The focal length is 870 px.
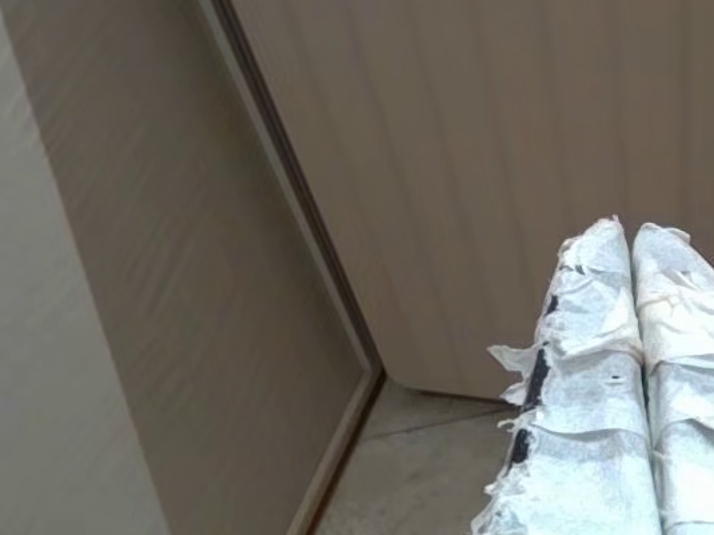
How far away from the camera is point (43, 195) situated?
579 mm

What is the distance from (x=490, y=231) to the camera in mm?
701

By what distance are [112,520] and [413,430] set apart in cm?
37.1

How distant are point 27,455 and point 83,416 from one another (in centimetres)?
4.9

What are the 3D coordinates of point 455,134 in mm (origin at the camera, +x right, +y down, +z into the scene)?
(73, -97, 638)

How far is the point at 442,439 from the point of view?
934 millimetres

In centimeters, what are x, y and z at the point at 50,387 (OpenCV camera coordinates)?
(-18.8, 7.8, 60.1)

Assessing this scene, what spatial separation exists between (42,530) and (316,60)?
1.182 ft

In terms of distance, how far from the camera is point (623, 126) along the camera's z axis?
57.4cm

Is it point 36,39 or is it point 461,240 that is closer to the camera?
point 36,39

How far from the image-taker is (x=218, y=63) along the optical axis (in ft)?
2.318

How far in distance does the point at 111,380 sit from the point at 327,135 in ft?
0.770

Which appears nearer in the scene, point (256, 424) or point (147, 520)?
point (147, 520)

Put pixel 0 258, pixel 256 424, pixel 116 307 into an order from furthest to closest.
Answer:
pixel 256 424 > pixel 116 307 > pixel 0 258

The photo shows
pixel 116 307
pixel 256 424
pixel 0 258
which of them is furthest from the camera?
pixel 256 424

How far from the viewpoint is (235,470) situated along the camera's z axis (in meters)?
0.795

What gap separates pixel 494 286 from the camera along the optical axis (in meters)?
0.753

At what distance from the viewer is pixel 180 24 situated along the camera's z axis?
668 millimetres

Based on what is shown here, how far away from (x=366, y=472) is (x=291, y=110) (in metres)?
0.420

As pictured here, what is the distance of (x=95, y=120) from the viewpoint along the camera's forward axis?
60.9 cm

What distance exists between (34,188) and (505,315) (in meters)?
0.392

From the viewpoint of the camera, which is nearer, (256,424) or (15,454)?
(15,454)

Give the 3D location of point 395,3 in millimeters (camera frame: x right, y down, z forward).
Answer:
(27, -169, 575)
